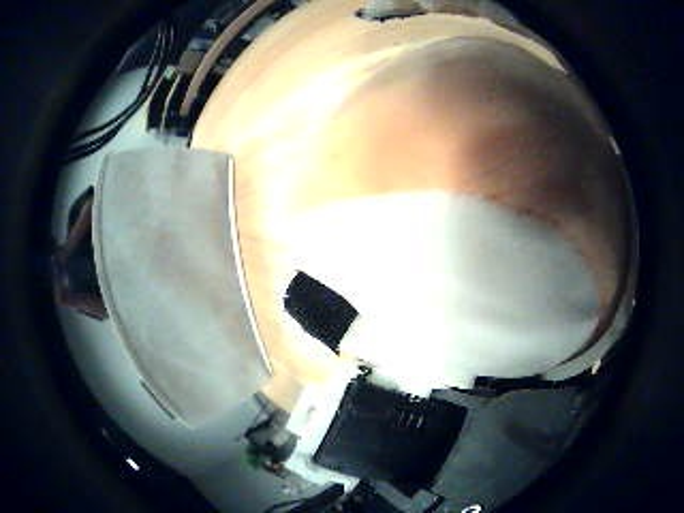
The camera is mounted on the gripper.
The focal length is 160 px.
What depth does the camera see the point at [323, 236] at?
9.7 centimetres
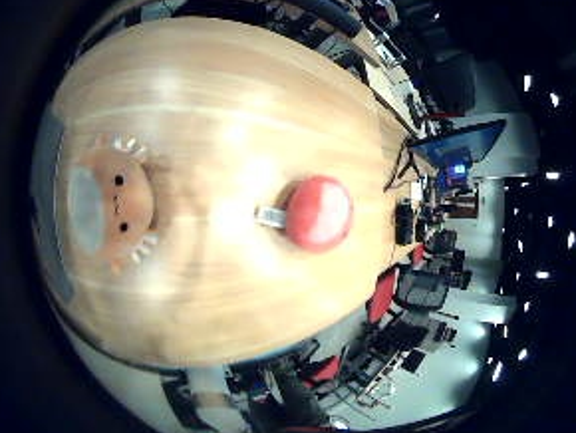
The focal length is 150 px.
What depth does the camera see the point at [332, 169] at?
30.7 centimetres
